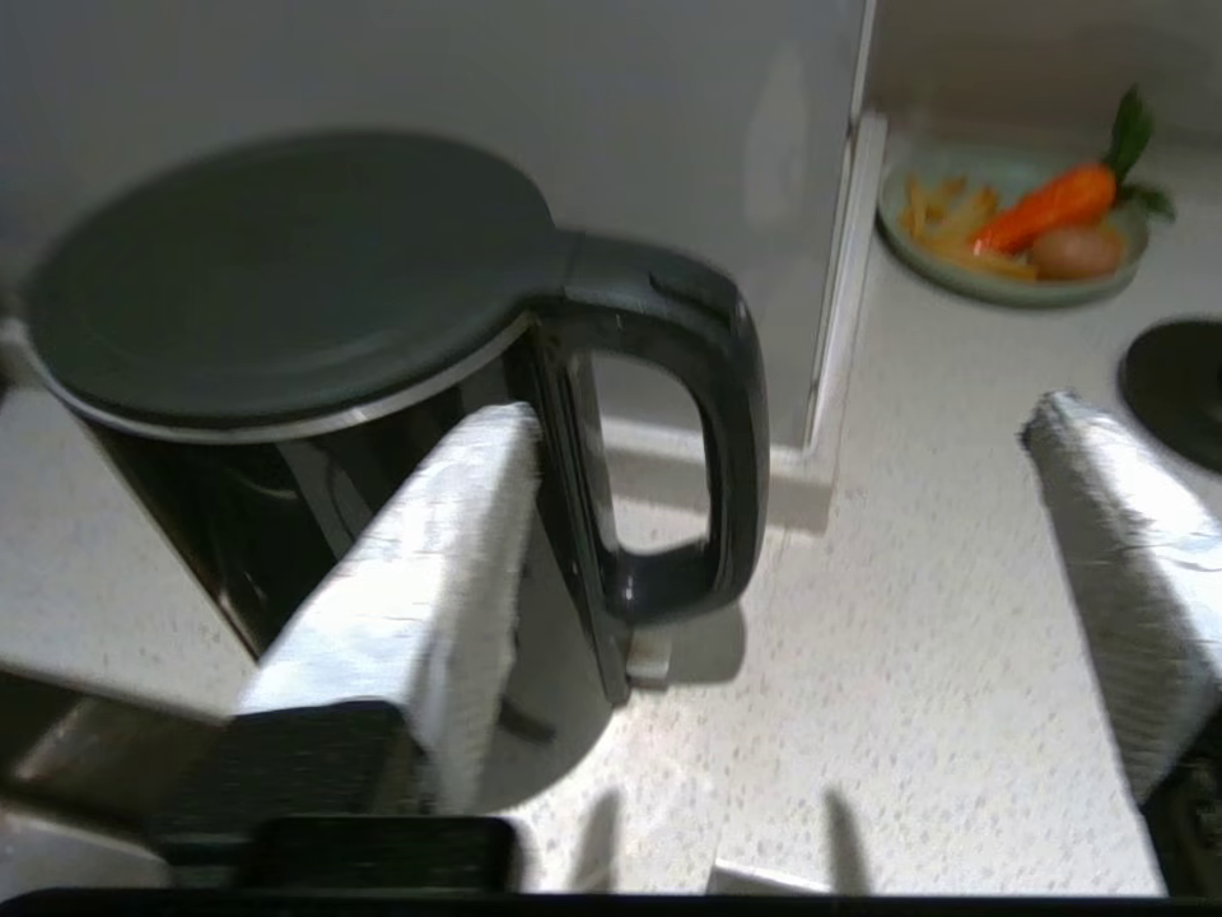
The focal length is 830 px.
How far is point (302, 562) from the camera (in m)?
0.211
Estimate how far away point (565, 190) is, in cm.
33.0
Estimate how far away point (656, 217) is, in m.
0.331
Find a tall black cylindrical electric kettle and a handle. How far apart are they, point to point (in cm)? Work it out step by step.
Tall black cylindrical electric kettle: at (336, 288), depth ≈ 19.7 cm
Handle: at (648, 307), depth ≈ 20.3 cm
Gap across the image ≈ 7.4 cm
Depth gap = 20.3 - 19.7 = 0.6 cm
Total distance = √(gap across the image² + depth gap²) = √(7.4² + 0.6²) = 7.4 cm
